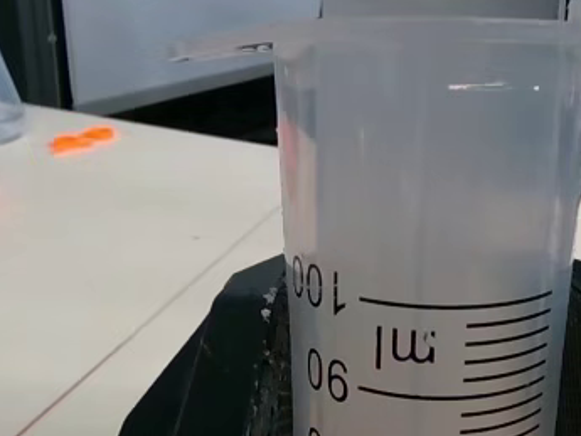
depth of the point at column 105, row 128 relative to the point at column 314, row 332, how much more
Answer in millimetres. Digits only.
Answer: 650
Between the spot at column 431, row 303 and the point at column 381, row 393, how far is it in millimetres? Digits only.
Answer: 13
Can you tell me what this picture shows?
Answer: A translucent container with black millilitre markings that appear mirrored stands close to the camera in front of something black, with a pale tabletop and a small orange object behind it.
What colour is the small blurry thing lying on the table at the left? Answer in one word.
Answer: Orange
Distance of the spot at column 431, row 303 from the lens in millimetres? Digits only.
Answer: 73
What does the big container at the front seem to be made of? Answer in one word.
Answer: Plastic
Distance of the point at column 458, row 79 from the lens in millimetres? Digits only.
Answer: 69
